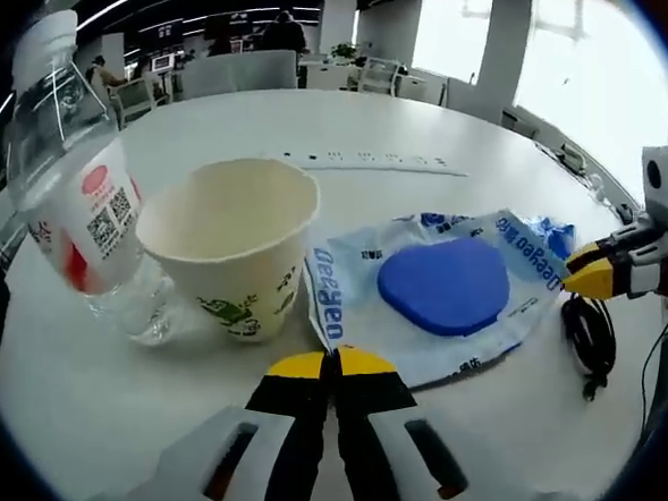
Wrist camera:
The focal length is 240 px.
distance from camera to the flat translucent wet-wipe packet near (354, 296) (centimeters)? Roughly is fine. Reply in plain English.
I'd say 14 cm.

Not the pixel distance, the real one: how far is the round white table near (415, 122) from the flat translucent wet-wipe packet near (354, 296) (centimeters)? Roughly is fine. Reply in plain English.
approx 49 cm

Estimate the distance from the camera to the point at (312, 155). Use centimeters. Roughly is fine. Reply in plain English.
Estimated at 28 cm.

